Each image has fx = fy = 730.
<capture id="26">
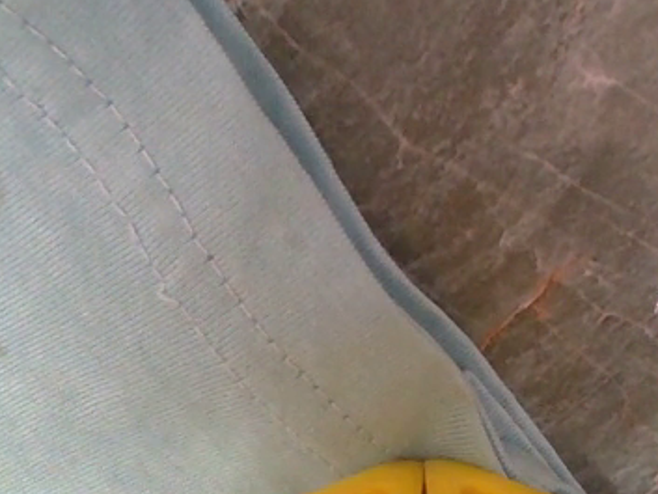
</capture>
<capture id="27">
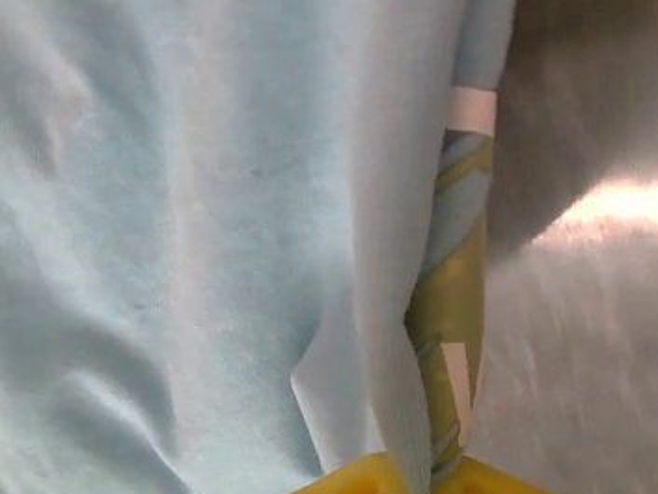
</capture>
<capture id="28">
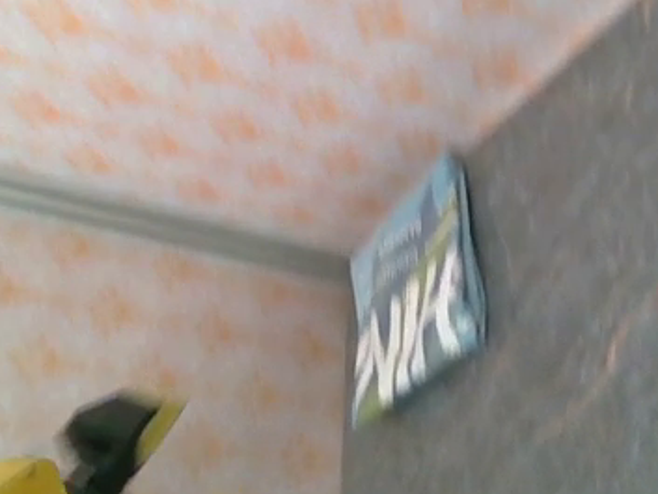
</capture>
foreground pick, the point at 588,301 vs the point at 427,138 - the point at 588,301
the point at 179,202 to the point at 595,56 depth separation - 0.335 m
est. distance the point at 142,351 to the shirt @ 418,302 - 0.354 m
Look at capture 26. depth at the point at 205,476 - 0.098 m
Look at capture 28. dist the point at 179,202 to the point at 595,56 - 0.536 m
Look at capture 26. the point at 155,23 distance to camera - 0.078 m
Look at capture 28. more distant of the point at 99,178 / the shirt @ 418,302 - the point at 99,178
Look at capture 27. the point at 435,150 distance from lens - 0.094 m
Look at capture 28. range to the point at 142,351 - 0.887 m
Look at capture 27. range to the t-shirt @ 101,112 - 0.166 m
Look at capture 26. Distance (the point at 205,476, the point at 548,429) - 0.045 m
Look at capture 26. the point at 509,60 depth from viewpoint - 0.078 m
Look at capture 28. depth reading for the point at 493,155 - 0.706 m
